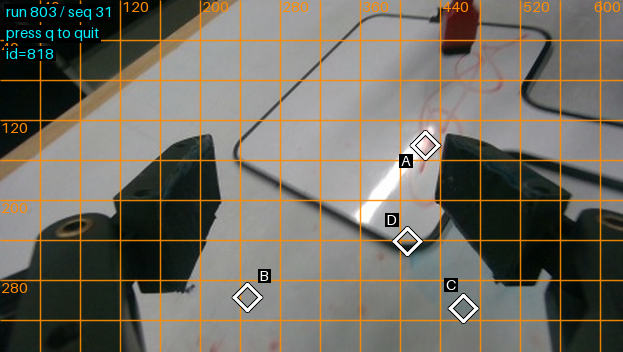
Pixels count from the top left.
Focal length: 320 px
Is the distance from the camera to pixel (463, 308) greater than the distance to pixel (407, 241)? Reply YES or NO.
NO.
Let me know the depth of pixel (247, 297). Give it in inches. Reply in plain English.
Pixel (247, 297) has a depth from the camera of 6.7 inches.
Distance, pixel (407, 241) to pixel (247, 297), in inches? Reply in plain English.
Going straight from pixel (407, 241) to pixel (247, 297) covers 3.5 inches.
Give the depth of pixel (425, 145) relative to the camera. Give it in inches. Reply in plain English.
The distance between the lens and pixel (425, 145) is 7.7 inches.
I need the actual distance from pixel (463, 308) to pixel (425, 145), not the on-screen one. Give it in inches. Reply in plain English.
Going straight from pixel (463, 308) to pixel (425, 145) covers 3.8 inches.
